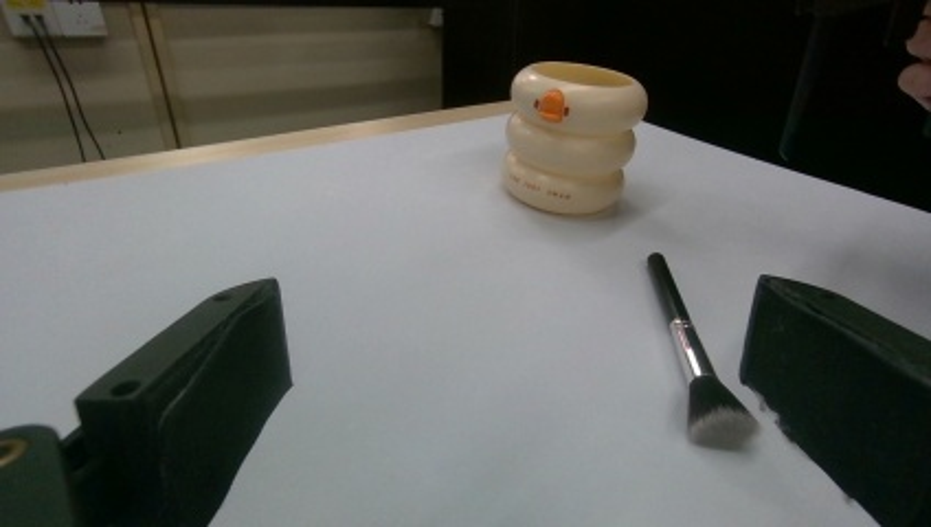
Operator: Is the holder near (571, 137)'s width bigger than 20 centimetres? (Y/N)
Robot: N.
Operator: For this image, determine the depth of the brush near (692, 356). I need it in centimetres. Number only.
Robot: 23.8
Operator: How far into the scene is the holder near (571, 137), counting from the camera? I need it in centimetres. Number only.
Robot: 34.1
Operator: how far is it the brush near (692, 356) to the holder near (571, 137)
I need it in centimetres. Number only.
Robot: 17.6
